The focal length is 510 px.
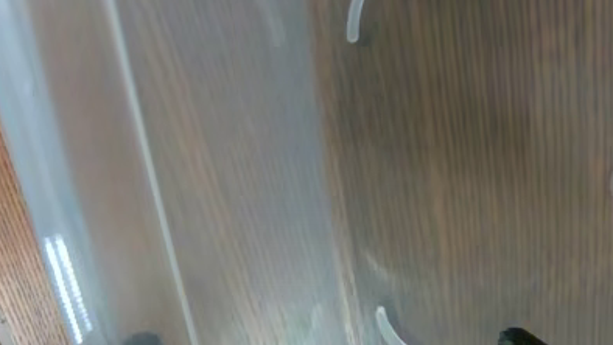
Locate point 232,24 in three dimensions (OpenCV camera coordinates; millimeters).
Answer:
(-22, -44, 150)

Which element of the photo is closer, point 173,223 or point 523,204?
point 523,204

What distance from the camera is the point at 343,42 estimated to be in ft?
0.474

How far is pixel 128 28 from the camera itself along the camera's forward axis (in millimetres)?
158

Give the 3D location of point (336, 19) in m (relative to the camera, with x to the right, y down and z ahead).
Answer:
(0.009, -0.043, 0.142)

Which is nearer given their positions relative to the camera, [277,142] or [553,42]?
[553,42]

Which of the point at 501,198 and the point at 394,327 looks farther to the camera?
the point at 394,327

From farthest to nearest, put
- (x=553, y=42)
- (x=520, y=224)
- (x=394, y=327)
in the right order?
(x=394, y=327)
(x=520, y=224)
(x=553, y=42)

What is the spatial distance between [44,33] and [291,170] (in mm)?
89

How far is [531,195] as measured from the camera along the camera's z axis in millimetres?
147

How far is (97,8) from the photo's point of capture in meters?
0.157

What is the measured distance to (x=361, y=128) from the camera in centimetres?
15.2

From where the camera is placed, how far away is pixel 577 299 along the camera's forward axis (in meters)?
0.155

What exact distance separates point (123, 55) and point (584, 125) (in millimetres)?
139

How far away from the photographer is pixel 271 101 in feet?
0.513

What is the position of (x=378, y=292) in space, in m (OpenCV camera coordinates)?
(0.025, 0.041, 0.172)

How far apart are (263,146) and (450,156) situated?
0.191 feet

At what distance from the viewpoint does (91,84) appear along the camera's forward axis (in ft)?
0.547

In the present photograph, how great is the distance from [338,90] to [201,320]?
10.6 centimetres

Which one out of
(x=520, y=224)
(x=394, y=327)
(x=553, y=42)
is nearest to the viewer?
(x=553, y=42)

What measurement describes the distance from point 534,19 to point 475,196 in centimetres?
5.3

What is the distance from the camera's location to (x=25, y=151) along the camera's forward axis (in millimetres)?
184

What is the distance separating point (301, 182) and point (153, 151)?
51 mm
